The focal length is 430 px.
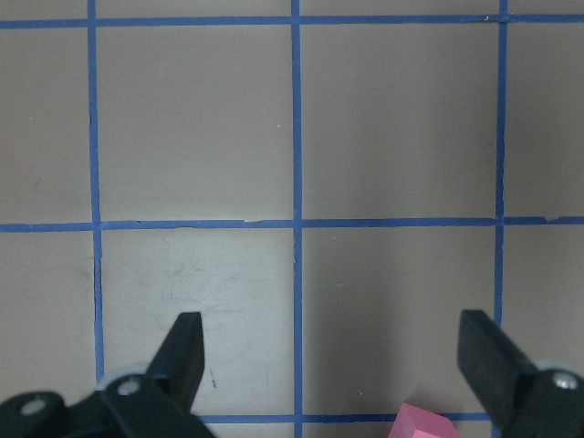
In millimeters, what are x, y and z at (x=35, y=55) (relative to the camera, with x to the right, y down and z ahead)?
(-309, -190, 497)

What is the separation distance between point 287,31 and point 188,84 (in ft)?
0.430

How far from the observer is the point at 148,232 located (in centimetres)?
50.6

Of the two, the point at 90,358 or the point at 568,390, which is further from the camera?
the point at 90,358

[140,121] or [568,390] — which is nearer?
[568,390]

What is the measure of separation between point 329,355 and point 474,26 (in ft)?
1.391

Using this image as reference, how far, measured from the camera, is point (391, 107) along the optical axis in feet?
1.639

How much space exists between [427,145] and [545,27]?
0.634 feet

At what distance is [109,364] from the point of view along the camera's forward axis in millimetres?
514

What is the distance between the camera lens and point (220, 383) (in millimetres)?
515

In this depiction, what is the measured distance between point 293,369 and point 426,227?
0.233 metres

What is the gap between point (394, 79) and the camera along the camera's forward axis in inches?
19.61

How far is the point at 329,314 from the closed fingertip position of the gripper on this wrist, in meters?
0.361

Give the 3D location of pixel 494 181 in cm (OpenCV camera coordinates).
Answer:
(23.0, -4.3, 50.3)

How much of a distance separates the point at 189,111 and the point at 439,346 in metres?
0.408

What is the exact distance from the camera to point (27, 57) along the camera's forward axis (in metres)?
0.497

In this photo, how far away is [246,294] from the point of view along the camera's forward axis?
0.510 metres

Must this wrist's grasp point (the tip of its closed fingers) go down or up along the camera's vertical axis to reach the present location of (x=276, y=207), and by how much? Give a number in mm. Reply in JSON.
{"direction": "up", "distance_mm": 51}

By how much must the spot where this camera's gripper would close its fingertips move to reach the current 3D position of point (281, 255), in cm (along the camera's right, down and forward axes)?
(-3.3, 0.6, 34.8)

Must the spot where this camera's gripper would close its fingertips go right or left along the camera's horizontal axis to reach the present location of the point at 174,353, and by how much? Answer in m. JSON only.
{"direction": "left", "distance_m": 0.045}

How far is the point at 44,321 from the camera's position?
51.1 cm

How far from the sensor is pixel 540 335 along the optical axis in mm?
513

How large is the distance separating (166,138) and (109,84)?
9.1cm

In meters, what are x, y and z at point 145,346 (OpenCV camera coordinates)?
(-0.185, 0.155, 0.513)

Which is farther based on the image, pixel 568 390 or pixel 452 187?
pixel 452 187
